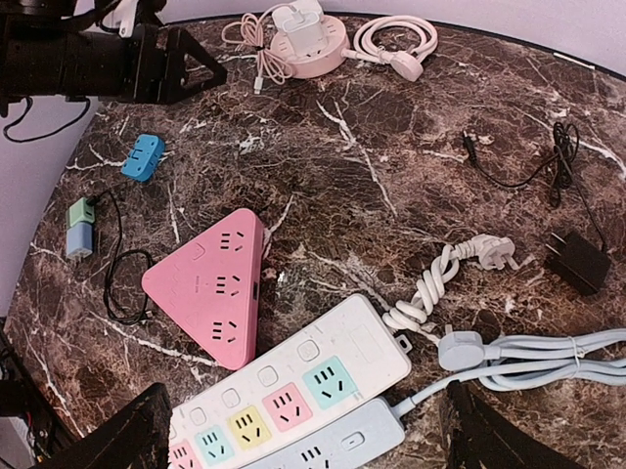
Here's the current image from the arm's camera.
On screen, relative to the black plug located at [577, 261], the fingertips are lower.
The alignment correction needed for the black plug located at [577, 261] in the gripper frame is 227 mm right and 25 mm down.
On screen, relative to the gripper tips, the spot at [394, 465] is lower.
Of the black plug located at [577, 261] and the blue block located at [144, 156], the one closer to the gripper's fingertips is the black plug.
